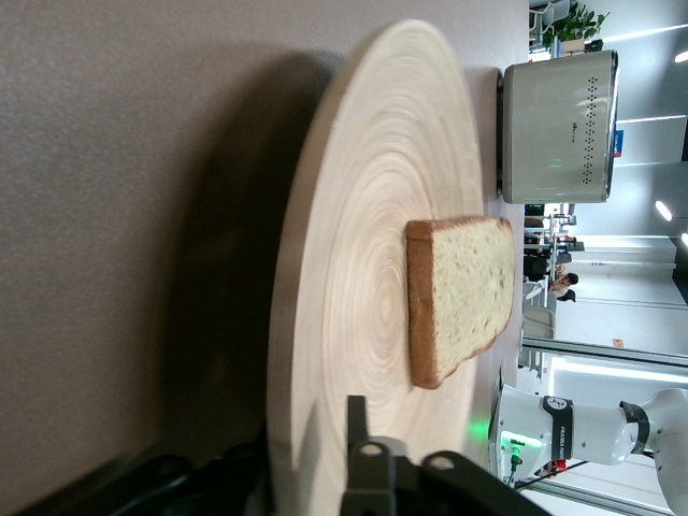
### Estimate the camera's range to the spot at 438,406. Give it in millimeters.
It's about 337 millimeters away.

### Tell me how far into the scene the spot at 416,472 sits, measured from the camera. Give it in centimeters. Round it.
About 11 centimeters from the camera.

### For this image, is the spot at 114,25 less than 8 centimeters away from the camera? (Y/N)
N.

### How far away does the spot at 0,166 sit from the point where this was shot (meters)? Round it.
It's about 0.09 meters away.

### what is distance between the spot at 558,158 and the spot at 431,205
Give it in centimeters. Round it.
approx 50 centimeters

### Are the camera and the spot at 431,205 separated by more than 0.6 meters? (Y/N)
N.

